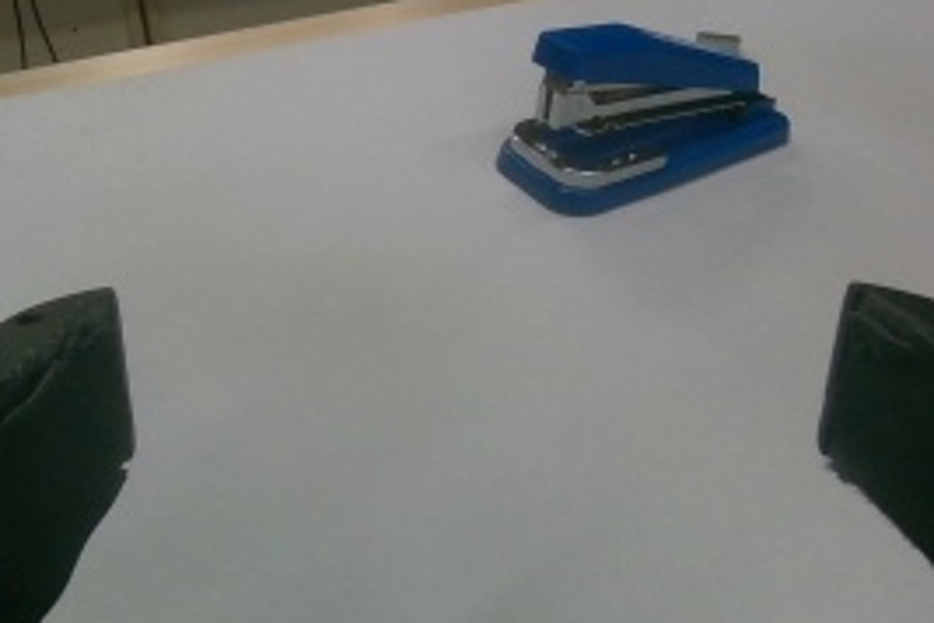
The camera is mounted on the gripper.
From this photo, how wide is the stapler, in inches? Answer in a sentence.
The stapler measures 2.7 inches across.

